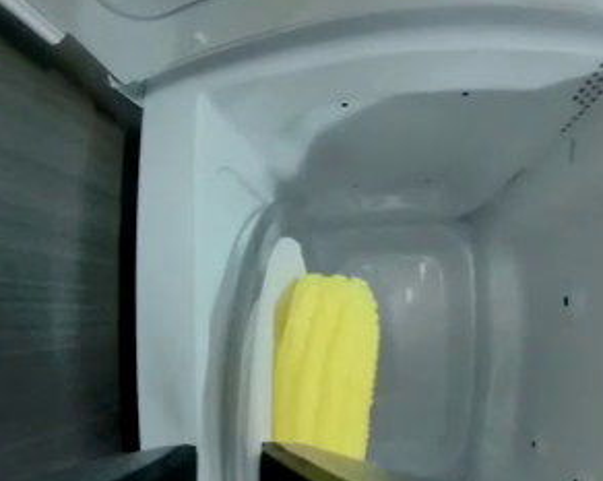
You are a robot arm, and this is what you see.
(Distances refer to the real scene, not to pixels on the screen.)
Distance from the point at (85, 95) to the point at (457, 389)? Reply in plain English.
The distance of the point at (457, 389) from the point at (85, 95) is about 38.5 cm.
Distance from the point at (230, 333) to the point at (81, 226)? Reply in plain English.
The distance of the point at (81, 226) from the point at (230, 333) is about 7.2 cm.
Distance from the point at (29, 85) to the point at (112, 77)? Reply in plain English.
The distance of the point at (112, 77) from the point at (29, 85) is about 3.2 cm.
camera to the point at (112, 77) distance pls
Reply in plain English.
Along the camera's viewing axis, the point at (112, 77) is 10.6 cm out.
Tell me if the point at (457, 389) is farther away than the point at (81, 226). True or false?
True
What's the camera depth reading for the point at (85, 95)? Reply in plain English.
The point at (85, 95) is at a depth of 10.8 cm.
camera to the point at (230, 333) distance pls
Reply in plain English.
Looking through the camera, the point at (230, 333) is about 11.2 cm away.
